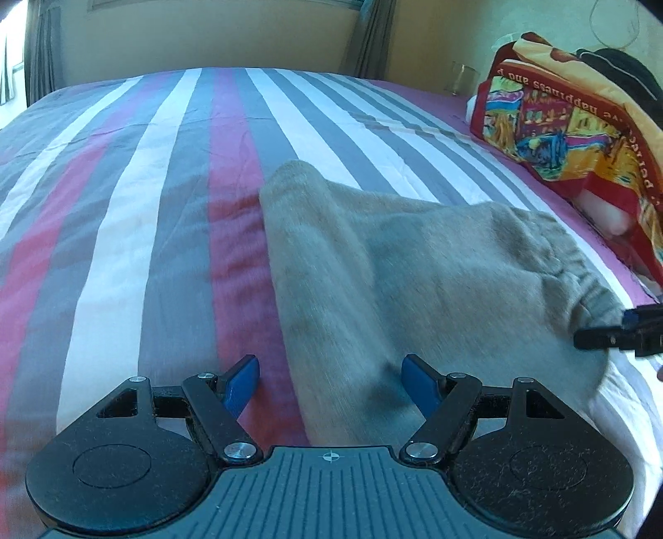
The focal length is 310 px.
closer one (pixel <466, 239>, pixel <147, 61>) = pixel <466, 239>
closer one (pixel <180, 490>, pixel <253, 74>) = pixel <180, 490>
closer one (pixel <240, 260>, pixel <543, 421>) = pixel <543, 421>
